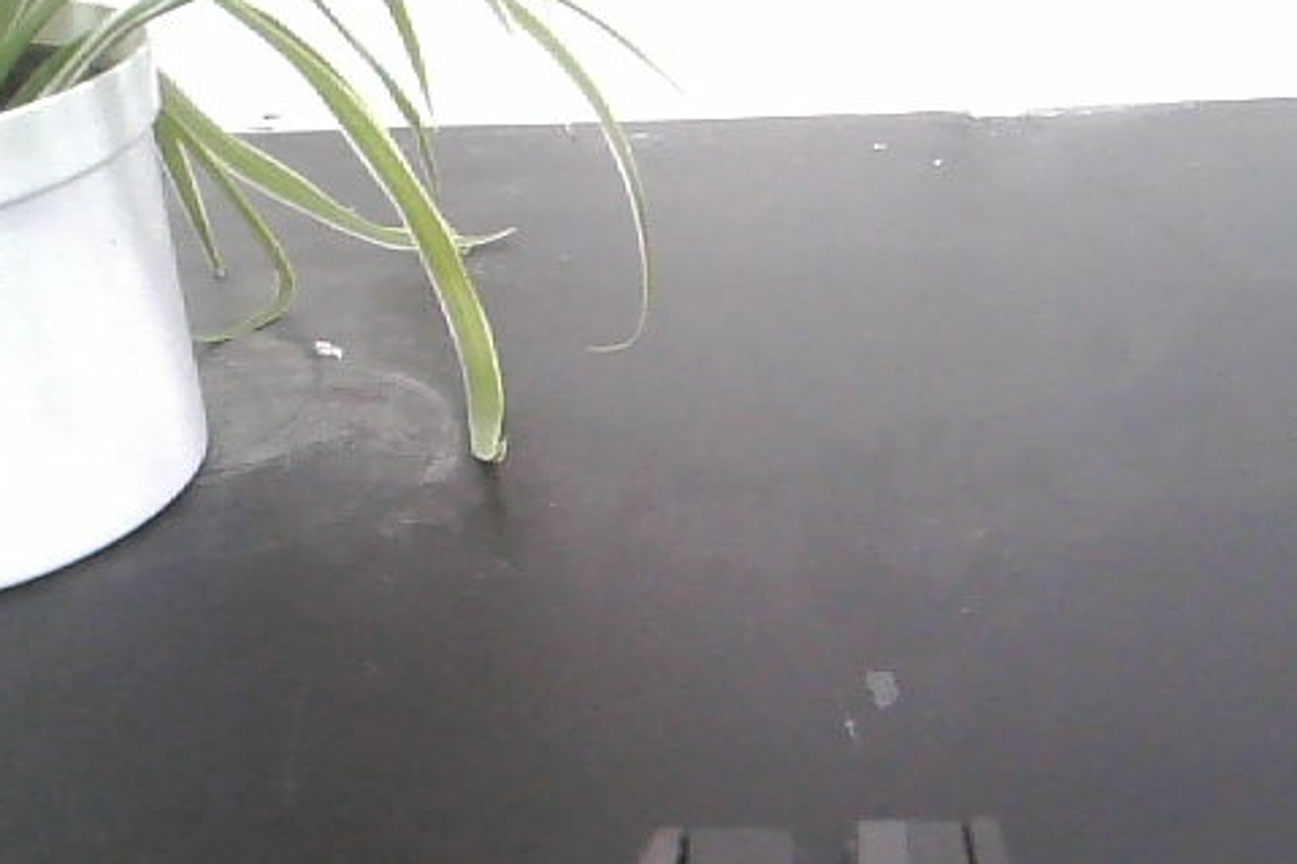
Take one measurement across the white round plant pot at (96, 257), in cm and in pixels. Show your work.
Actual size ≈ 13.5 cm
Edges: (96, 77), (96, 548)
Size in pixels = 548 − 77 = 471 px
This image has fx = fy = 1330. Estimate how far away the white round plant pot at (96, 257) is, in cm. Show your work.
Depth = focal length × actual size ÷ size in pixels = 1330 × 13.5 ÷ 471 = 38.1 cm
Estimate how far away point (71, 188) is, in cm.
34.6
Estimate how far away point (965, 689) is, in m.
0.341
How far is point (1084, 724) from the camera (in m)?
0.328
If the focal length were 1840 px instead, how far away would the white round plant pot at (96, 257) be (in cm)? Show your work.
Depth = focal length × actual size ÷ size in pixels = 1840 × 13.5 ÷ 471 = 52.7 cm
